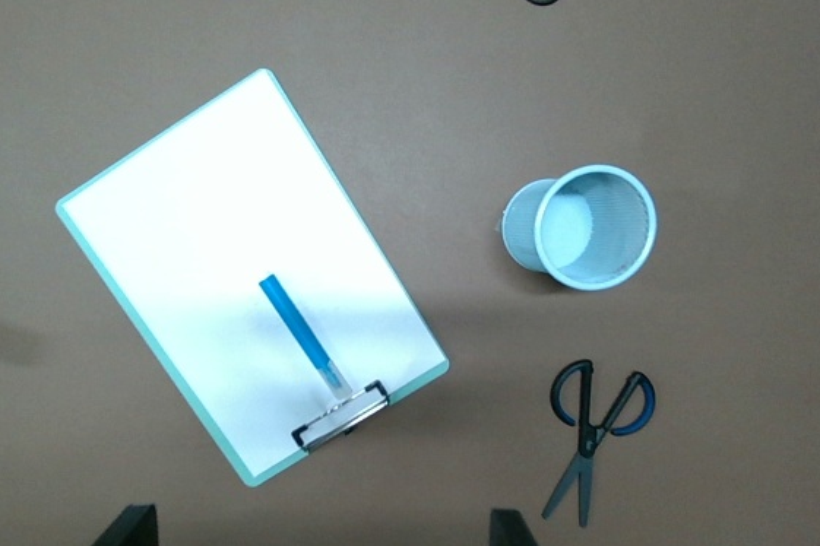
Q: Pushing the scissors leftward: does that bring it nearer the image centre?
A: yes
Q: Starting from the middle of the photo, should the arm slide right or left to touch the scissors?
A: right
